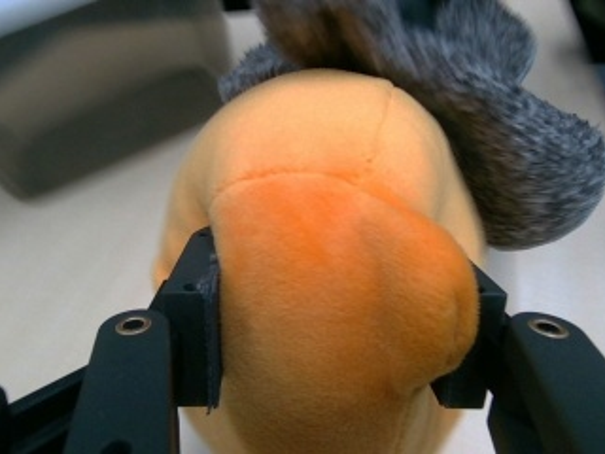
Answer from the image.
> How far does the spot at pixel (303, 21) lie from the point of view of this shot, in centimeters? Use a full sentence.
Seen from the camera, the spot at pixel (303, 21) lies at a depth of 9.5 centimetres.
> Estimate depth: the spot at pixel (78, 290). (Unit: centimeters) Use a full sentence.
The scene depth at the spot at pixel (78, 290) is 23.8 centimetres.
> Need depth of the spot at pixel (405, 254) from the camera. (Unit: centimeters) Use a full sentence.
Relative to the camera, the spot at pixel (405, 254) sits at a depth of 7.1 centimetres.
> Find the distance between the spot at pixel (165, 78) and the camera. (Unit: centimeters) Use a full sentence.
From the viewpoint of this photo, the spot at pixel (165, 78) is 28.8 centimetres away.
